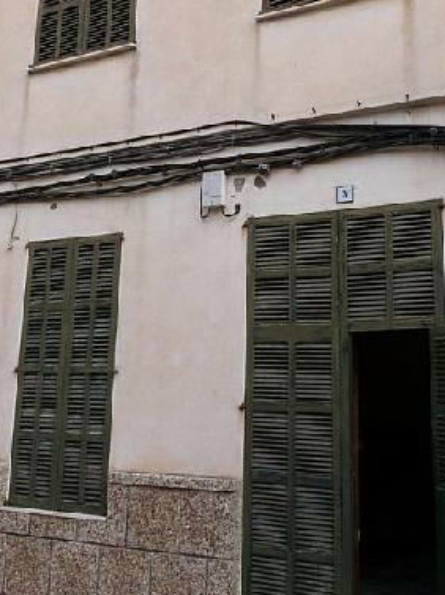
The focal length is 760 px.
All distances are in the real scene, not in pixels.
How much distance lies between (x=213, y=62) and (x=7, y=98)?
2525 millimetres

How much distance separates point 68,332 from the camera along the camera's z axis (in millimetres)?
7271

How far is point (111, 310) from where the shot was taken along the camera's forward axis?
708 cm

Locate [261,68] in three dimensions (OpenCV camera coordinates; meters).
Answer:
(0.34, -2.02, 6.61)

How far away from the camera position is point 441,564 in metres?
5.44

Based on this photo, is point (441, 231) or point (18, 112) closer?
point (441, 231)

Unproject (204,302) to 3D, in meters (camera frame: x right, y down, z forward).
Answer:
(-0.15, 0.04, 6.59)

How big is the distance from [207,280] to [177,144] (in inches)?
51.4

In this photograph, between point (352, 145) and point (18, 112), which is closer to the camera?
point (352, 145)

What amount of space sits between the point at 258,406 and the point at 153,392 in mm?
993

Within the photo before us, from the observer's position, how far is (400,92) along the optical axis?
19.5ft

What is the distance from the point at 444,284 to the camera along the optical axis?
5.60 m

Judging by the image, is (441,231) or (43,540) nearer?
(441,231)

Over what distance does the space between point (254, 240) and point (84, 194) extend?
1.92m

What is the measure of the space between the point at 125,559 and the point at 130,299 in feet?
7.22

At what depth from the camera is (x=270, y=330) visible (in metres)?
6.28

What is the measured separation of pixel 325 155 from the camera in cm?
616

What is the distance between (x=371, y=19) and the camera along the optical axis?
613cm

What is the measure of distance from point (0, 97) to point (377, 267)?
15.3 ft

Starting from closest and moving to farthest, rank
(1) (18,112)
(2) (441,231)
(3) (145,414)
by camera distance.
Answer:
(2) (441,231), (3) (145,414), (1) (18,112)

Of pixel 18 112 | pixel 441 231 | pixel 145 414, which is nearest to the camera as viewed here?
pixel 441 231

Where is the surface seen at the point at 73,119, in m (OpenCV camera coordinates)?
(-1.49, -1.79, 7.61)

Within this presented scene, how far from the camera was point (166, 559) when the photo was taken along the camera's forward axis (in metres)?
6.42
